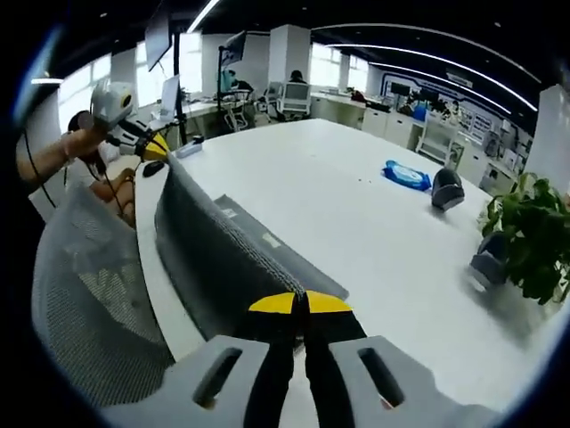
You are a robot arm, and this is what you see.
(1) Check whether the distance from the camera to the spot at pixel 232,128 exceeds 50 inches.
(1) Yes (2) No
Solution: 1
(2) Check whether the distance from the camera to the spot at pixel 428,155 exceeds 200 inches.
(1) Yes (2) No
Solution: 2
(3) Check whether the distance from the camera to the spot at pixel 440,134 exceeds 57 inches.
(1) Yes (2) No
Solution: 1
(4) Check whether the distance from the camera to the spot at pixel 451,248 exceeds 27 inches.
(1) Yes (2) No
Solution: 2
(5) Check whether the distance from the camera to the spot at pixel 269,221 exceeds 30 inches.
(1) No (2) Yes
Solution: 1
(6) Check whether the distance from the camera to the spot at pixel 219,240 exceeds 5 inches.
(1) Yes (2) No
Solution: 1
(7) How much distance separates the camera from the spot at pixel 355,235?
(1) 27.4 inches (2) 7.3 inches (3) 14.2 inches (4) 53.1 inches
Solution: 3
